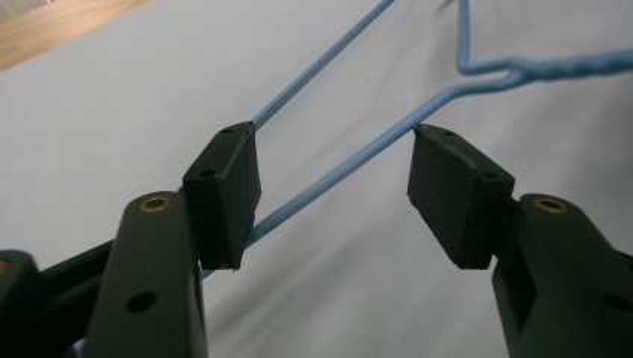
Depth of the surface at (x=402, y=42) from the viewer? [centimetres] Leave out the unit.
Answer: 20.3
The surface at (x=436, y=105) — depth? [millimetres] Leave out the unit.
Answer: 167
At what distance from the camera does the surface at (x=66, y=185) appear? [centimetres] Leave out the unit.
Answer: 15.6
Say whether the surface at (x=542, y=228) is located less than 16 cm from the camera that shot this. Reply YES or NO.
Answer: YES
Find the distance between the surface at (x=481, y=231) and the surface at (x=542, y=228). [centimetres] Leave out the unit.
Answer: 1.5
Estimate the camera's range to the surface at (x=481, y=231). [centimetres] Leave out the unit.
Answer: 8.1
